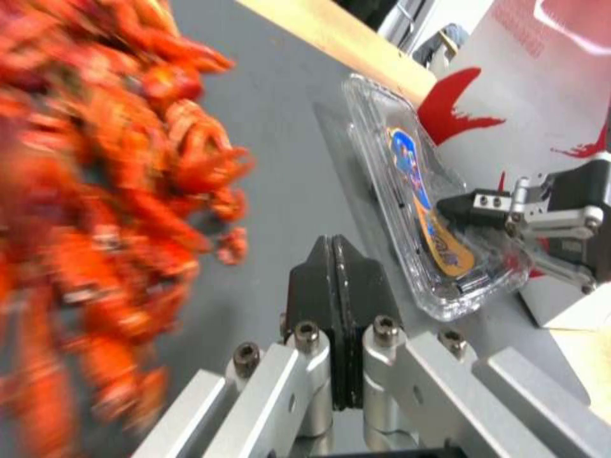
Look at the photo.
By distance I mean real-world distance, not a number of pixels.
A straight line from pixel (x=93, y=268) to pixel (x=21, y=252) would be 0.021 m long.
Relative to the camera, pixel (x=471, y=143) sits at a depth of 0.372 m.
From where the picture was taken, pixel (x=386, y=422) is about 0.090 m away.
The z-distance from the camera to pixel (x=93, y=268) is 0.107 m.
Of pixel (x=324, y=226) and pixel (x=21, y=252), the more distant from the viewpoint is pixel (x=324, y=226).
